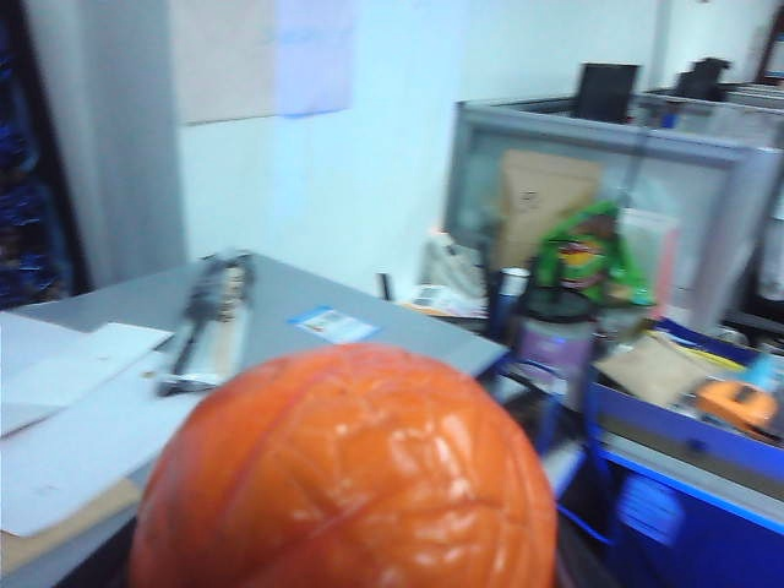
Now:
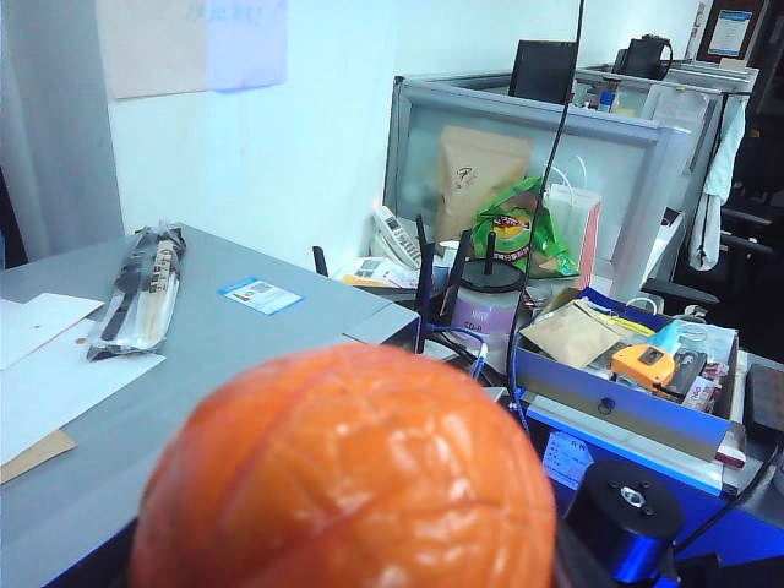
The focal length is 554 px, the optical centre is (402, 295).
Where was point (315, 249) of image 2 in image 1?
[383, 276]
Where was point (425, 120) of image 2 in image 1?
[486, 144]
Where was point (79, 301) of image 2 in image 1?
[147, 332]
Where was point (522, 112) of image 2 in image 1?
[590, 134]
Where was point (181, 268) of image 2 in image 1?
[252, 297]
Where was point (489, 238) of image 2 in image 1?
[557, 265]
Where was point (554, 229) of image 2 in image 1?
[626, 256]
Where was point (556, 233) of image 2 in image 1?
[629, 260]
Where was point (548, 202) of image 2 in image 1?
[619, 227]
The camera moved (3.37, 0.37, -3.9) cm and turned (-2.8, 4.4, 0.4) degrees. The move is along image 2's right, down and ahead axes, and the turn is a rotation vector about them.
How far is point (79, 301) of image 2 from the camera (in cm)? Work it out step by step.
Match in image 1: (147, 332)
Lens distortion: small
Without the rotation = (147, 332) rotated by (2.8, -4.4, -0.4) degrees = (94, 308)
Parallax in x = 94 − 79 = 15 px
Pixels from centre = 94 − 402 = -308 px
Depth = (focal length × move right − pixels from centre × move ahead) ÷ parallax = (554 × 3.37 − (-308) × (-3.9)) ÷ 15 = (1866.98 − 1201.2) ÷ 15 = 665.78 ÷ 15 = 44.4 cm
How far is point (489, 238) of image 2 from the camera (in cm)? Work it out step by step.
Match in image 1: (557, 265)
Lens distortion: small
Without the rotation = (557, 265) rotated by (2.8, -4.4, -0.4) degrees = (512, 238)
Parallax in x = 512 − 489 = 23 px
Pixels from centre = 512 − 402 = 110 px
Depth = (focal length × move right − pixels from centre × move ahead) ÷ parallax = (554 × 3.37 − 110 × (-3.9)) ÷ 23 = (1866.98 − (-429)) ÷ 23 = 2295.98 ÷ 23 = 99.8 cm
